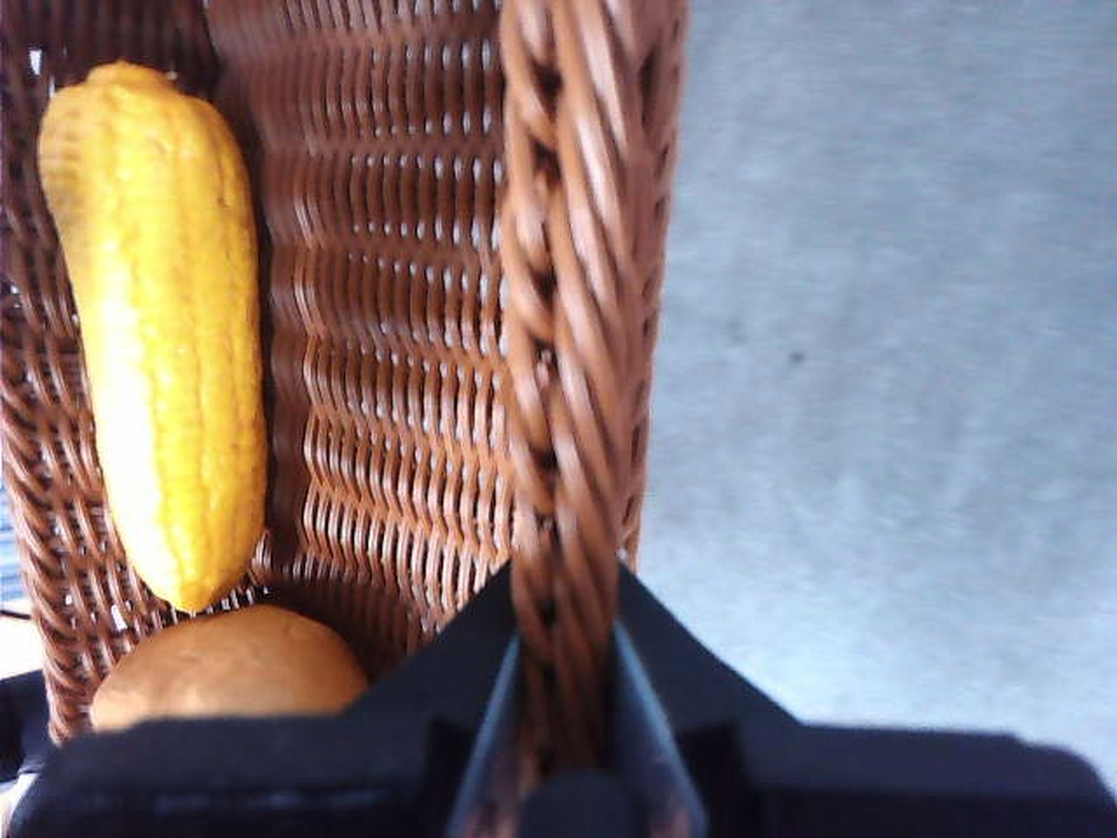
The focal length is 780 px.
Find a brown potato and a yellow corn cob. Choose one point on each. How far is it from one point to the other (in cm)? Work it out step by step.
Brown potato: at (227, 667), depth ≈ 19.1 cm
Yellow corn cob: at (157, 323), depth ≈ 18.8 cm
Gap in the image plane ≈ 8.4 cm
Depth gap = 19.1 − 18.8 = 0.3 cm
Straight-line distance = √(gap in the image plane² + depth gap²) = √(8.4² + 0.3²) = 8.4 cm
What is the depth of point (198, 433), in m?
0.198
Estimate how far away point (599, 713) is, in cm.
9.5
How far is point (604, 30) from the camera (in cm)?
8.4
